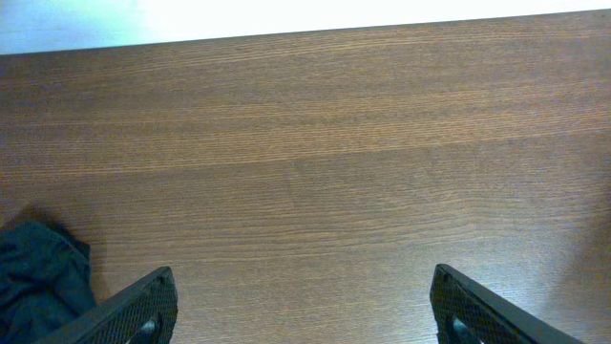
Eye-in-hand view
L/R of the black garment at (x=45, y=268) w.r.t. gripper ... left
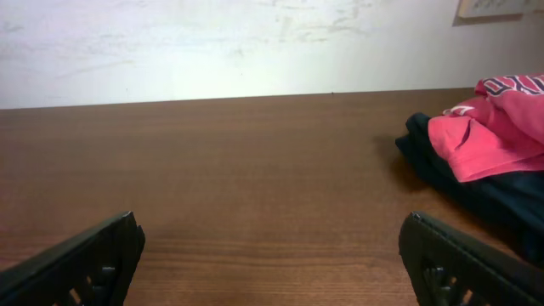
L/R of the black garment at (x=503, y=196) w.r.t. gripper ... right
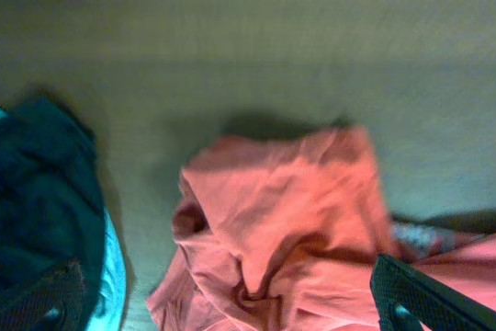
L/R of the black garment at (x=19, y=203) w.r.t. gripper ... left
